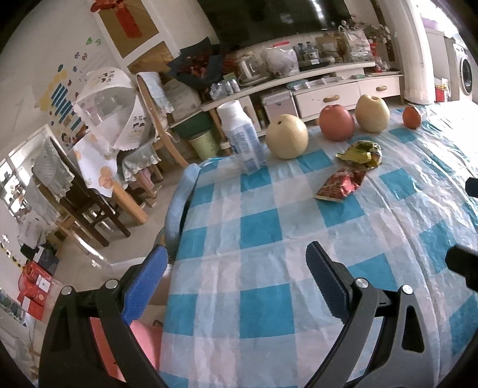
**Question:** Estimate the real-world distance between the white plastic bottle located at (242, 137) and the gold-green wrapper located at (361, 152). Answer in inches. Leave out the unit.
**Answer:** 7.4

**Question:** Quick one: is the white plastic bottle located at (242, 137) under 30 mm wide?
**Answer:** nope

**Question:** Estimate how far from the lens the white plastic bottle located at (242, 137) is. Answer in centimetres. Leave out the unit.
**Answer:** 29.2

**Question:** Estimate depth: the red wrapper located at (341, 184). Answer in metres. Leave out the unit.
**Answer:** 0.201

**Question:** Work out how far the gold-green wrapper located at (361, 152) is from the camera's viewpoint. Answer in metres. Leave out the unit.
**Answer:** 0.201

